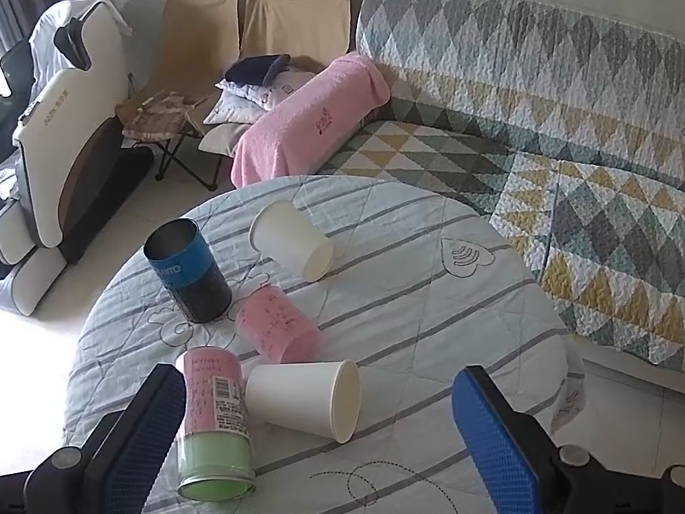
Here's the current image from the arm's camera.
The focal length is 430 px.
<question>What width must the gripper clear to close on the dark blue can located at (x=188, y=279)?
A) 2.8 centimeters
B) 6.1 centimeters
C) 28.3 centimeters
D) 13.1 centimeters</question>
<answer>B) 6.1 centimeters</answer>
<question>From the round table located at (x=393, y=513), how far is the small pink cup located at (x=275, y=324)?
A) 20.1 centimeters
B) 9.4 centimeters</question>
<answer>A) 20.1 centimeters</answer>
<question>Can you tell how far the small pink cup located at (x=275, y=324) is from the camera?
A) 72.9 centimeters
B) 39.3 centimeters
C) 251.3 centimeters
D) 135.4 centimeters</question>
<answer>B) 39.3 centimeters</answer>
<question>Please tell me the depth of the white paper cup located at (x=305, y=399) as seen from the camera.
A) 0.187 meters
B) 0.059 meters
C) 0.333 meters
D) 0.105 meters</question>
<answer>C) 0.333 meters</answer>
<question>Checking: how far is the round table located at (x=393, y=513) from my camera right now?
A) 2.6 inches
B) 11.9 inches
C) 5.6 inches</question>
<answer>B) 11.9 inches</answer>
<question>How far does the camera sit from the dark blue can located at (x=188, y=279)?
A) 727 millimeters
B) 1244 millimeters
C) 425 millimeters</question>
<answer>C) 425 millimeters</answer>
